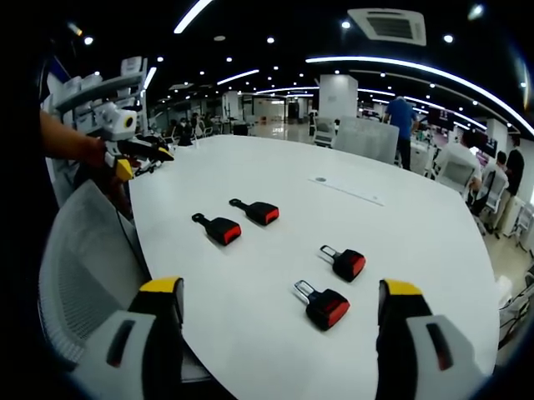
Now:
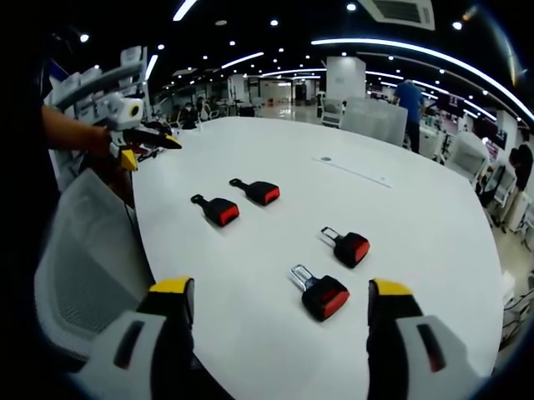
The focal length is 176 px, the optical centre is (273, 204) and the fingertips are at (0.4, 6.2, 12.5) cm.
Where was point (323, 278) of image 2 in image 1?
[324, 292]
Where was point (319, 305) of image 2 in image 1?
[323, 315]
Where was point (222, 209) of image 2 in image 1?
[225, 229]
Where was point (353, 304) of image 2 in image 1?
[353, 314]
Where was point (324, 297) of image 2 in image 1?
[327, 309]
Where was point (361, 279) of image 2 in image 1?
[359, 291]
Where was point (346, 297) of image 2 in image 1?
[347, 308]
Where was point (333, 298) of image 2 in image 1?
[335, 309]
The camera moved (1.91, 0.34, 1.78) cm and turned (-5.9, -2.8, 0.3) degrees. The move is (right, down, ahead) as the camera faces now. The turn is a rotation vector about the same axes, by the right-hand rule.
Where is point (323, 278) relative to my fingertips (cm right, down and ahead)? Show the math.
In image 1: (324, 292)
Lens distortion: too large to triangulate
Depth by eye ~ 21.0 cm
Right of the camera ~ 6.5 cm
Down from the camera ~ 9.8 cm
Offset = (right, down, depth) - fingertips = (6.5, 9.8, 21.0) - (0.4, 6.2, 12.5) = (6.1, 3.6, 8.5) cm
Between the fingers? no
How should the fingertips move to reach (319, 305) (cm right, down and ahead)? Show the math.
In image 1: (323, 315)
Lens distortion: too large to triangulate
Depth by eye ~ 17.7 cm
Right of the camera ~ 5.3 cm
Down from the camera ~ 11.9 cm
Offset = (right, down, depth) - fingertips = (5.3, 11.9, 17.7) - (0.4, 6.2, 12.5) = (4.9, 5.7, 5.2) cm
Between the fingers? no
